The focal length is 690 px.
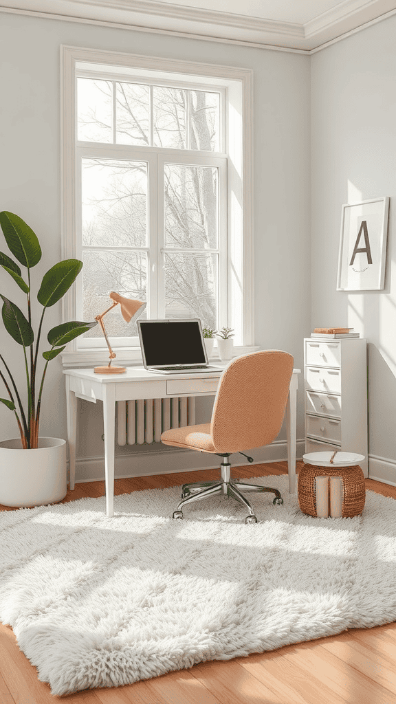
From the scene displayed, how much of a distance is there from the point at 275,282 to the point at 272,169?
2.54 feet

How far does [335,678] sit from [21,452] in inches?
87.8

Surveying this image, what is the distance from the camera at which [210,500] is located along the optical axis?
3801 mm

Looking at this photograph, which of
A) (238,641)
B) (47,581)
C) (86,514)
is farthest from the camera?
(86,514)

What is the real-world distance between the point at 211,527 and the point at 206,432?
48cm

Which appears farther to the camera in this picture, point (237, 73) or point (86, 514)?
point (237, 73)

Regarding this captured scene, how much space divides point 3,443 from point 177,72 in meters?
2.54

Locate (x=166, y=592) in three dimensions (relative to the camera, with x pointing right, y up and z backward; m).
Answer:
(-0.11, -0.84, -2.43)

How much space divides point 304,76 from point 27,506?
11.2ft

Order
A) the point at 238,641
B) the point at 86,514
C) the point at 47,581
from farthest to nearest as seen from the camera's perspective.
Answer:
1. the point at 86,514
2. the point at 47,581
3. the point at 238,641

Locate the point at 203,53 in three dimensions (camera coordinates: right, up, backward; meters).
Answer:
(0.04, 1.95, -4.54)

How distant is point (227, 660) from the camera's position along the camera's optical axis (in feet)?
6.69

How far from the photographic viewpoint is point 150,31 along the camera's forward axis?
171 inches

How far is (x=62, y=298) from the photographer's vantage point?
417cm

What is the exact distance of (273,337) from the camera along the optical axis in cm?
483

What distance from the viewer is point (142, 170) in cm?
451

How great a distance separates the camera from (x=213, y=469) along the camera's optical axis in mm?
4660

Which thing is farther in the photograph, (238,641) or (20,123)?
(20,123)

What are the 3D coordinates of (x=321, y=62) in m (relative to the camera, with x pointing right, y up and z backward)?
(0.85, 1.99, -4.77)

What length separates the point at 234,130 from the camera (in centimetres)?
471

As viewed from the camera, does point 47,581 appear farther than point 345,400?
No

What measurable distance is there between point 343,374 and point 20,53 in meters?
2.68

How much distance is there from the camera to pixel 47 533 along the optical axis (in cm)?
318
